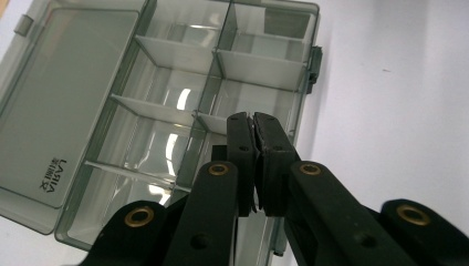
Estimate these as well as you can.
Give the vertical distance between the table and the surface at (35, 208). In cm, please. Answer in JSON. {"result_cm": 1.6}
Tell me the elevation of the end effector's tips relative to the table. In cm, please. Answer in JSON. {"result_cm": 7.5}
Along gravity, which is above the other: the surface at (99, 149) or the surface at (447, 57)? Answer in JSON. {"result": "surface at (99, 149)"}
